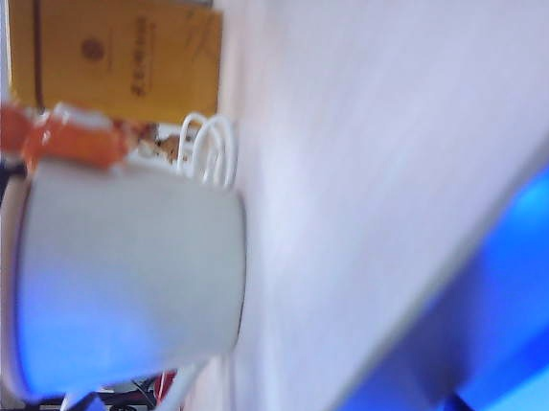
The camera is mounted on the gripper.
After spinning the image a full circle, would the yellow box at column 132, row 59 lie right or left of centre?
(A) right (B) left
B
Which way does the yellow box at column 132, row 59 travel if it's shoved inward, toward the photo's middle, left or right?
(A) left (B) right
B
